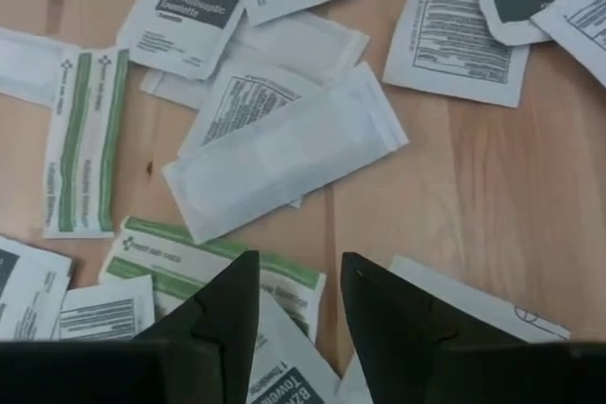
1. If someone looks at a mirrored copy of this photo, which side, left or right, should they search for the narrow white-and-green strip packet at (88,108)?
Right.
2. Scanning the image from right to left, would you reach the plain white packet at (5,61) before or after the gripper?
After.
